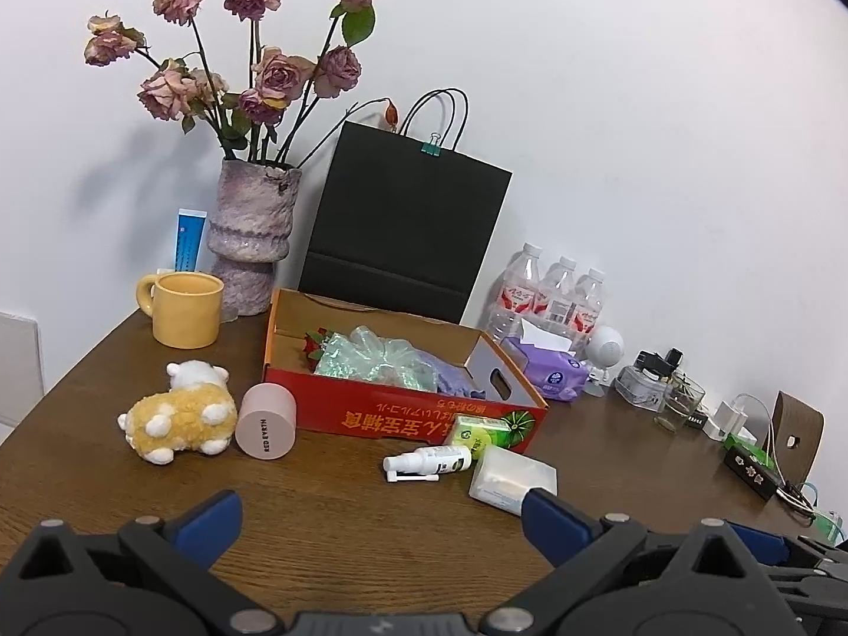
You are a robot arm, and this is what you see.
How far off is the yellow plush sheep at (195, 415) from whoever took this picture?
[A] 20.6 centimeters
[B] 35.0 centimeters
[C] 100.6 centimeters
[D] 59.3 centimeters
[B] 35.0 centimeters
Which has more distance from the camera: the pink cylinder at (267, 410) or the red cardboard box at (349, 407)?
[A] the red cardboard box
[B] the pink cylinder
[A] the red cardboard box
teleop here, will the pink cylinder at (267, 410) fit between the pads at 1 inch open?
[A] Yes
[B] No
[B] No
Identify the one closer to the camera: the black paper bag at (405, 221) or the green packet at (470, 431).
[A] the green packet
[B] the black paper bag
[A] the green packet
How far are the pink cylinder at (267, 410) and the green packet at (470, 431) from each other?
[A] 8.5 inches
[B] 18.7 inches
[A] 8.5 inches
